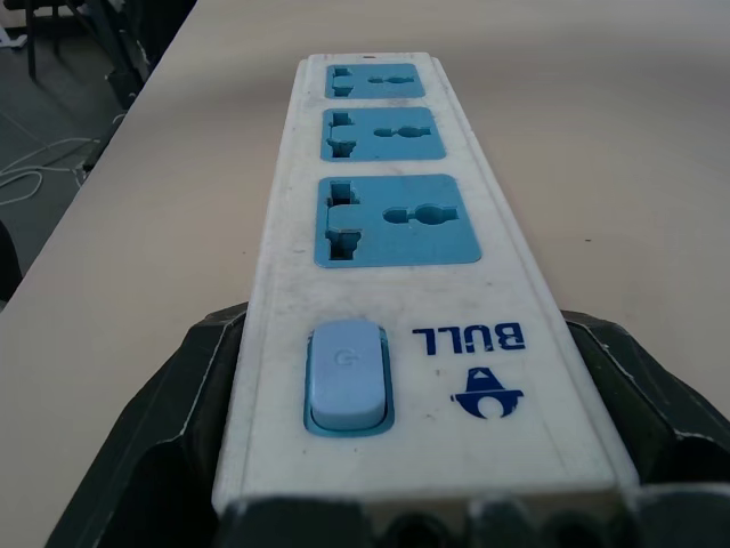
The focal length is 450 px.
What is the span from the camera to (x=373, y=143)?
119 millimetres

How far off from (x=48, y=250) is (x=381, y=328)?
143mm

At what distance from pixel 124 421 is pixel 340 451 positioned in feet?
0.099

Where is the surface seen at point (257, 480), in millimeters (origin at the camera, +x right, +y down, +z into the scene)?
(-13, 26, 58)

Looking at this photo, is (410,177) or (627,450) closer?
(627,450)

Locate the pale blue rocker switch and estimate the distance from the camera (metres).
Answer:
(348, 378), 0.064 metres

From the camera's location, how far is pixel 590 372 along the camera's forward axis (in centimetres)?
7.3

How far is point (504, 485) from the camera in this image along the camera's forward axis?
57mm

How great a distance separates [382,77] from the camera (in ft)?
0.501

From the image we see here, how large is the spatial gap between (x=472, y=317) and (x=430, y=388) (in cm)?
1.5

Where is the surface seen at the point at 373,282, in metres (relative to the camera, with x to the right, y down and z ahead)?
(0.003, 0.001, 0.082)

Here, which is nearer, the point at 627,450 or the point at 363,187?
the point at 627,450

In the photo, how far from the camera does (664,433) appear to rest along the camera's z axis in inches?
2.36

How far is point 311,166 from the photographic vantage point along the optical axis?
11.2cm

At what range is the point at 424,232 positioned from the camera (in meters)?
0.092

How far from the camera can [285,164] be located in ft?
0.371

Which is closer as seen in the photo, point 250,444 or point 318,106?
point 250,444
